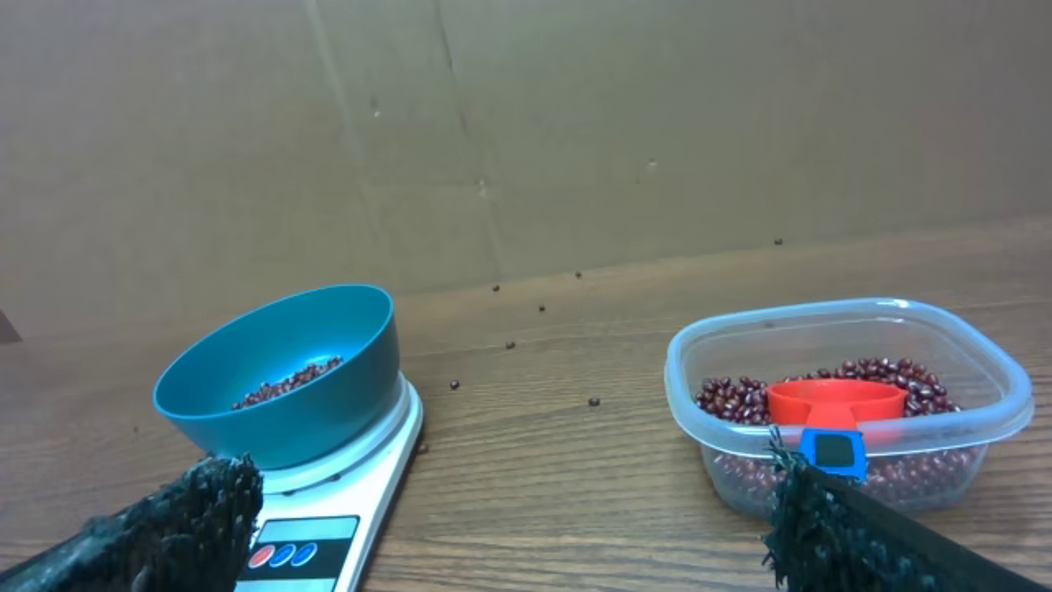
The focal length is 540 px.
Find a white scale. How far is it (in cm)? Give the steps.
Position in the image: (326, 495)
Opposite edges: (283, 468), (388, 512)
Size in the image = sqrt((388 - 283)**2 + (512 - 468)**2) = 114 px
Real size ~ 7.4 cm
Distance = focal length * real size / size in the image = 540 * 7.4 / 114 = 35.1 cm
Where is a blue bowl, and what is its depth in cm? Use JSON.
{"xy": [322, 323], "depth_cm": 45.5}
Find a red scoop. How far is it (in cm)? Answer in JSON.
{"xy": [806, 402], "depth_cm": 26.2}
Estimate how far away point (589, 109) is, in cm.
55.4
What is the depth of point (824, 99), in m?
0.512
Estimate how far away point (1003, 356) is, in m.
0.253
